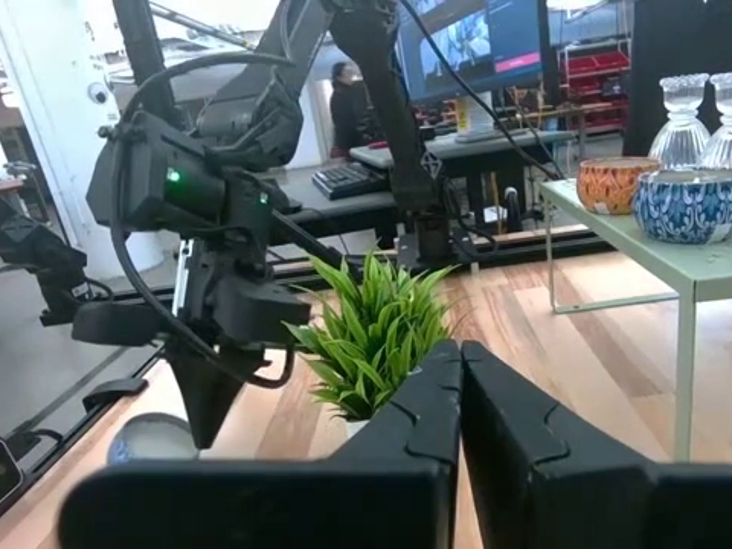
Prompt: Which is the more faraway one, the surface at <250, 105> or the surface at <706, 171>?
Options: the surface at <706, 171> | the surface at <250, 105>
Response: the surface at <250, 105>

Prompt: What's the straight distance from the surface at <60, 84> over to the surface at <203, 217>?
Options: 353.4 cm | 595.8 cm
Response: 353.4 cm

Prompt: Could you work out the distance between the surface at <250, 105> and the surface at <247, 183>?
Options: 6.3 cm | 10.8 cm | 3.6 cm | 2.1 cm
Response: 6.3 cm

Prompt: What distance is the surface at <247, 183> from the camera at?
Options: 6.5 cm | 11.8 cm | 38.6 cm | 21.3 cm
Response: 38.6 cm

